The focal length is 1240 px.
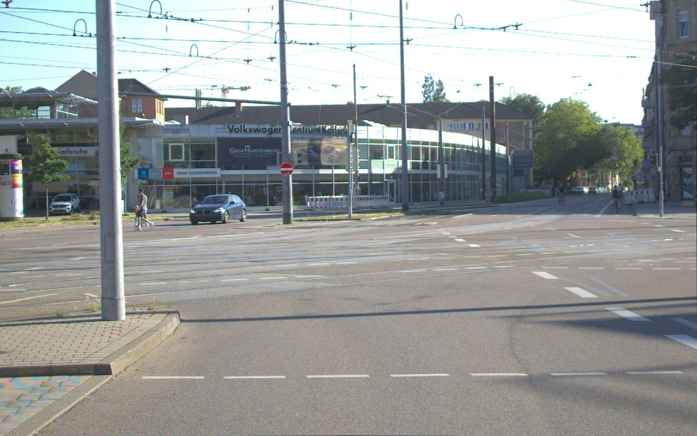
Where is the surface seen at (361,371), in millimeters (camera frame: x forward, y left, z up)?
(10955, -134, -1384)

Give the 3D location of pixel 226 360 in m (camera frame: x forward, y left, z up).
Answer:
(11.52, 1.11, -1.35)

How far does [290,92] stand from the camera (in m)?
54.9

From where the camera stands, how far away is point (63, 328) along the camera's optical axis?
1299 cm

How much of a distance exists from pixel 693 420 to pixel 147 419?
380 cm

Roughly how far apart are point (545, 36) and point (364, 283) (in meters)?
13.8

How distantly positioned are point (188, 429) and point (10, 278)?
15.4m

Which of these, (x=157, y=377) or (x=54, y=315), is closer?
(x=157, y=377)

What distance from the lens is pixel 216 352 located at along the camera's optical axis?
1206 centimetres

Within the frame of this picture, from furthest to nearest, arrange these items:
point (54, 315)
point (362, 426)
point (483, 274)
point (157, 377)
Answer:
point (483, 274), point (54, 315), point (157, 377), point (362, 426)

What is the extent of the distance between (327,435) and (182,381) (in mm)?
2552

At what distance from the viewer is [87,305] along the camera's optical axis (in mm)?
16995

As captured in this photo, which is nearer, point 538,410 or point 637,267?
point 538,410

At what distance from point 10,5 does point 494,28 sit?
11654 millimetres

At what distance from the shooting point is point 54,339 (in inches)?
476

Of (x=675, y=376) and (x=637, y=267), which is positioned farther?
(x=637, y=267)

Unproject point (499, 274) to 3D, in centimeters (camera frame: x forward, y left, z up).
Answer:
(2217, -273, -107)

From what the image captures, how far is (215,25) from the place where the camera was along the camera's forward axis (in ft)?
91.7

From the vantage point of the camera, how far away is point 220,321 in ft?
48.8

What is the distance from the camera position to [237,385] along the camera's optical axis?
998 cm

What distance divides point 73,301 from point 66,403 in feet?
28.1

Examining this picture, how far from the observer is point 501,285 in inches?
788

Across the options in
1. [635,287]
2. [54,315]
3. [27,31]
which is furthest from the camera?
[27,31]
